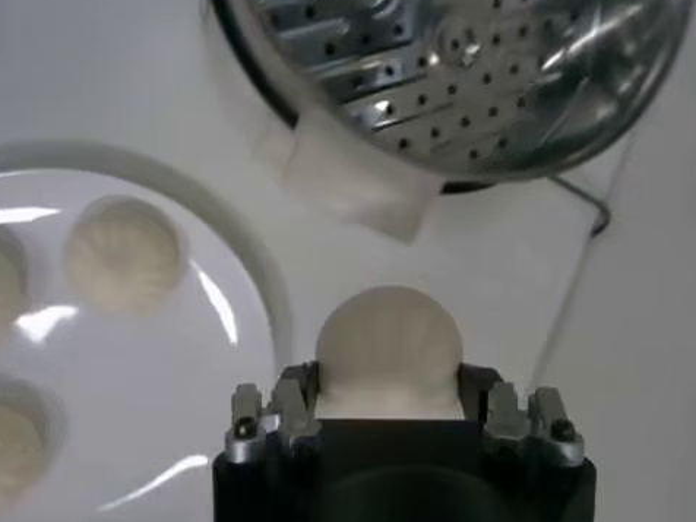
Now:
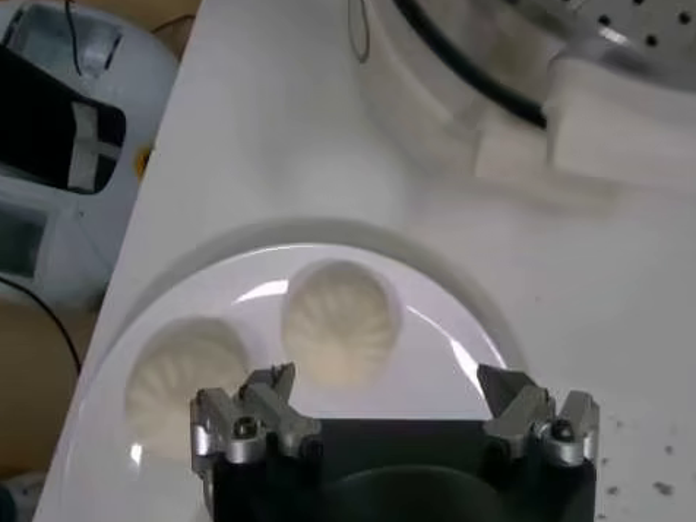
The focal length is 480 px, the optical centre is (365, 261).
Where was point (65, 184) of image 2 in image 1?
out of view
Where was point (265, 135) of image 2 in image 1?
[94, 59]
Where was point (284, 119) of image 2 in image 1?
[118, 49]
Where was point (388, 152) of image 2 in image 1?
[213, 113]
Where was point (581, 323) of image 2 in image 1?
[338, 301]
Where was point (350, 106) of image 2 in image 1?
[188, 58]
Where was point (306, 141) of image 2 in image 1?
[135, 78]
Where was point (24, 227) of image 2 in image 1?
out of view
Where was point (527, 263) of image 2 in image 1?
[309, 243]
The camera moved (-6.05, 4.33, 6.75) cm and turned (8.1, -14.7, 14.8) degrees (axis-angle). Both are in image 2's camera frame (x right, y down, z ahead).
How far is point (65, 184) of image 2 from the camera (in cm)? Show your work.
In image 1: out of view, so can't triangulate
Estimated depth ~ 83.7 cm
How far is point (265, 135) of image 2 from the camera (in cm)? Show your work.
In image 1: (94, 59)
Lens distortion: small
Corrected for the turn = (94, 59) rotated by (-8.1, 14.7, -14.8) degrees = (217, 201)
Shift in y = 201 - 135 = 66 px
Pixels from centre = 201 - 261 = -60 px
Depth = (focal length * move down - pixels from centre * move ahead) / shift = (480 * 4.33 - (-60) * 6.75) / 66 = (2078.4 - (-405)) / 66 = 2483.4 / 66 = 37.6 cm
